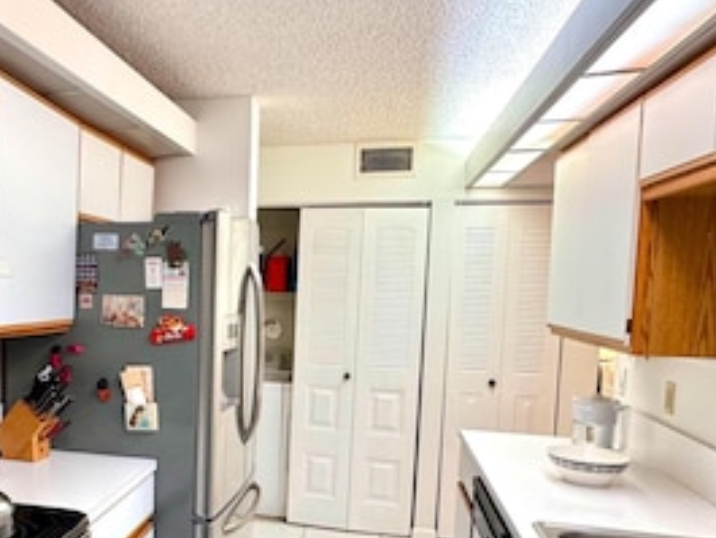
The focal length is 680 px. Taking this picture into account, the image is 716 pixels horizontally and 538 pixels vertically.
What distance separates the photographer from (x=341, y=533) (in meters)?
4.16

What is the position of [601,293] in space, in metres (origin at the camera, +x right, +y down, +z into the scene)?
(0.75, 0.10, 2.58)

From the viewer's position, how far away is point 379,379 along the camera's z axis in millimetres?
4219

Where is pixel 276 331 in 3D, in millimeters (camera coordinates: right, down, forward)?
(-581, 437, 4775)

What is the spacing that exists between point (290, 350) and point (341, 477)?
39.6 inches

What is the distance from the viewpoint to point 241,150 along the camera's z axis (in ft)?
10.5

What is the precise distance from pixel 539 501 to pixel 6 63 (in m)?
2.05

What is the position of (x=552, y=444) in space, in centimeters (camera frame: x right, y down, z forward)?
(73, 72, 301)

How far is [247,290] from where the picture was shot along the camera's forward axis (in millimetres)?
2615

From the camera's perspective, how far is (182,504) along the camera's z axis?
2247 mm

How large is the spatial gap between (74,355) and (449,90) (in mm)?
1981

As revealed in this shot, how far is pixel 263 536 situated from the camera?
3.95m

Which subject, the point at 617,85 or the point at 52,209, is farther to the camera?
the point at 617,85

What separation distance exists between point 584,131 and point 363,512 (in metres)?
2.48

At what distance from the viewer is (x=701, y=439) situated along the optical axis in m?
2.61

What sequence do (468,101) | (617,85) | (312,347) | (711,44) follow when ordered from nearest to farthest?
1. (711,44)
2. (617,85)
3. (468,101)
4. (312,347)

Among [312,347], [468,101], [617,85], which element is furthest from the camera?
[312,347]

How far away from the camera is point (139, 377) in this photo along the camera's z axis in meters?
2.23

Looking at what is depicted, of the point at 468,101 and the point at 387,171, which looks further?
the point at 387,171

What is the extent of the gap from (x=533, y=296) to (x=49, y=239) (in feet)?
9.56

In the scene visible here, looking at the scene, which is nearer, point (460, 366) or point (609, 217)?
point (609, 217)

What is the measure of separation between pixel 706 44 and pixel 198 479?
1.84 meters

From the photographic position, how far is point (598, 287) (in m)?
2.61
